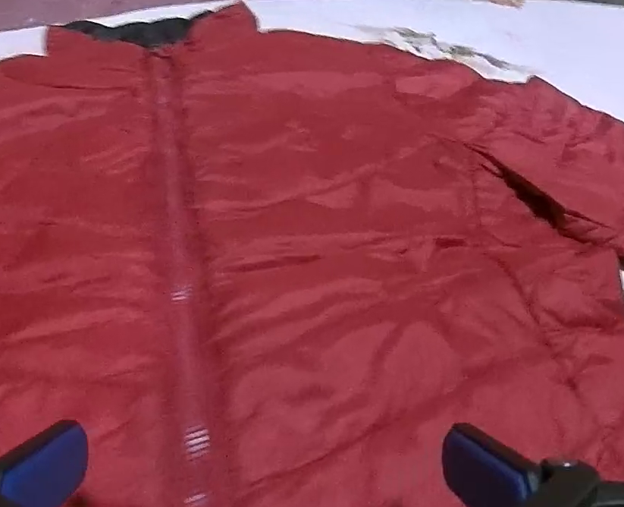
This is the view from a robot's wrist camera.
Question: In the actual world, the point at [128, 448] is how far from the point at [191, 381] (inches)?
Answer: It's about 1.4 inches.

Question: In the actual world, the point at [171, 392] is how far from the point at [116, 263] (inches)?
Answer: It's about 3.0 inches.

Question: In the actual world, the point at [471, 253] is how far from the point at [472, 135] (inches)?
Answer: It's about 4.5 inches.

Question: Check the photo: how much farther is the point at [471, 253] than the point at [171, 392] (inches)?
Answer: 2.8 inches.

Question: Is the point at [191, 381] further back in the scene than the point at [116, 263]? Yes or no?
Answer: No.

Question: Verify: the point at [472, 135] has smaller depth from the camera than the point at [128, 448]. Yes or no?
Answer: No.

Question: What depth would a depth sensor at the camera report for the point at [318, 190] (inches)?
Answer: Around 12.1 inches.

